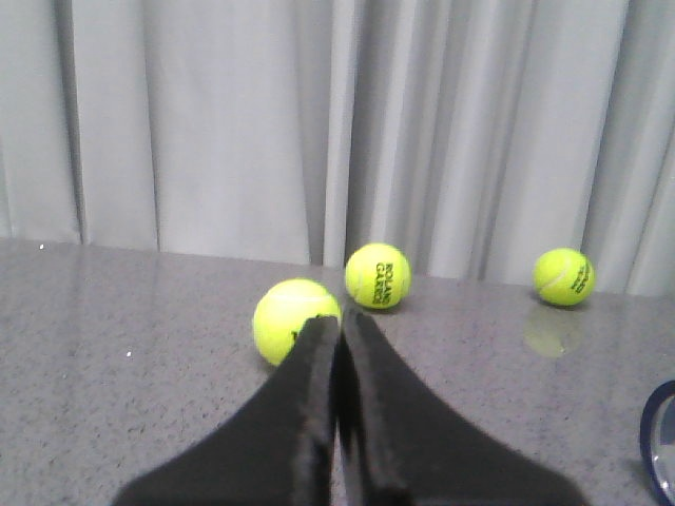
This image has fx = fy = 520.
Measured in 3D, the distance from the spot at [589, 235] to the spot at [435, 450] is 0.688 m.
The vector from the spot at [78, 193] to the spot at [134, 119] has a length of 0.130 m.
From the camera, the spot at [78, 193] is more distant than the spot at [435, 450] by 0.611 m.
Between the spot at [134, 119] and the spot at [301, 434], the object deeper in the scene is the spot at [134, 119].
